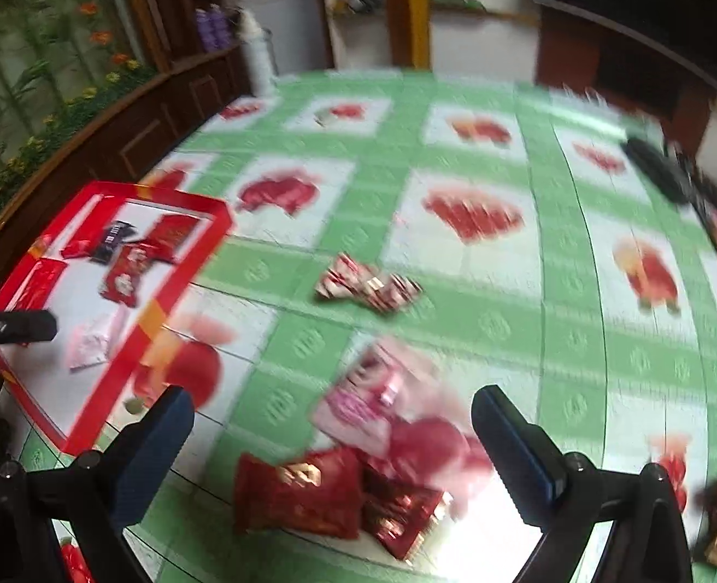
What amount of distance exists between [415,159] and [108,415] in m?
0.385

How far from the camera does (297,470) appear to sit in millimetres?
160

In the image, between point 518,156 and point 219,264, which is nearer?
point 219,264

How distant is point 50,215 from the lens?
66.4 centimetres

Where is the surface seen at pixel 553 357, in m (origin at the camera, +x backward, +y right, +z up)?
(-0.206, 0.139, -0.046)

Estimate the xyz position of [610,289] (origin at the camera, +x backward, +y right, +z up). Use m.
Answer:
(-0.234, 0.222, 0.002)

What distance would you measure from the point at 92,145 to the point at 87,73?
0.978ft

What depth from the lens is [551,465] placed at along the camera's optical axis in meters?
0.066

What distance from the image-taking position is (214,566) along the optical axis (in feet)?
0.448

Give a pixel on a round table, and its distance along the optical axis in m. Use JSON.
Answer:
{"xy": [446, 144], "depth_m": 0.367}

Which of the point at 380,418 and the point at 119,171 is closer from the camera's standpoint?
the point at 380,418

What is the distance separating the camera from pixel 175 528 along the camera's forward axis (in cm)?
15.0

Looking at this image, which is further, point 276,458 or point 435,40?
point 435,40

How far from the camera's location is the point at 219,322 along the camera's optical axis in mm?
242

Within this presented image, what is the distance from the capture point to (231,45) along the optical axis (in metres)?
1.078

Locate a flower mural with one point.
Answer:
[8,40]

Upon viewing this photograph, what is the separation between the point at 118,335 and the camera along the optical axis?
0.739ft

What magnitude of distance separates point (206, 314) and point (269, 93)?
18.20 inches

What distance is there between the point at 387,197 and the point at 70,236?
0.402 metres
